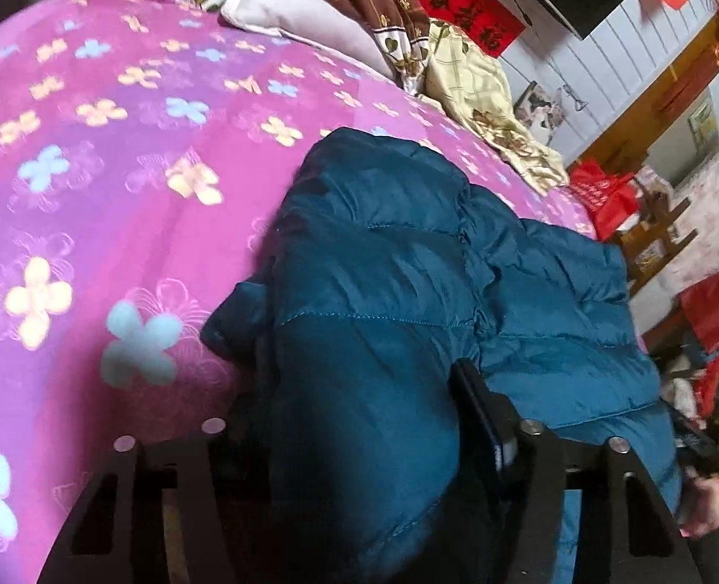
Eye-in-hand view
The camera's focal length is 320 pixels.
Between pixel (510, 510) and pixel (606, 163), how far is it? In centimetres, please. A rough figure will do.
175 centimeters.
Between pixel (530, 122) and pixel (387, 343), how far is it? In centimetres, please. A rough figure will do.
133 centimeters.
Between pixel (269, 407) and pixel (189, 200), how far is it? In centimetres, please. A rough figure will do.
13 centimeters.
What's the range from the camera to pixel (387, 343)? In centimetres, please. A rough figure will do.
10 centimeters.
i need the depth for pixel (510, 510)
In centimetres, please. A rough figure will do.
5 centimeters.
